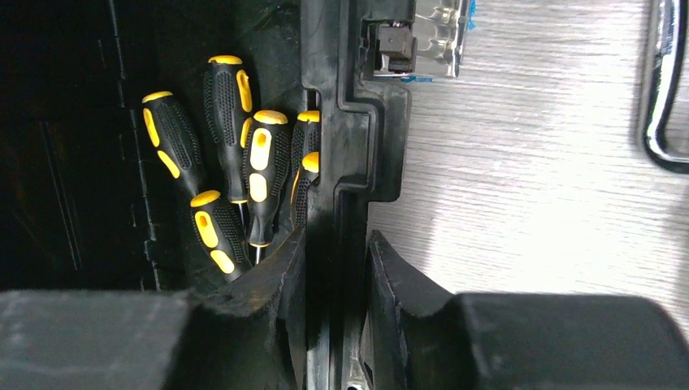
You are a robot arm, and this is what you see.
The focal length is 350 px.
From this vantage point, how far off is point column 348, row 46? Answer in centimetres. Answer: 10.0 centimeters
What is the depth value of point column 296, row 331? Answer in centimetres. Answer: 10.4 centimeters
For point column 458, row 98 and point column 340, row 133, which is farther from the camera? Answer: point column 458, row 98
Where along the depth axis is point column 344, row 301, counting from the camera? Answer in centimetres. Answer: 11.9 centimeters
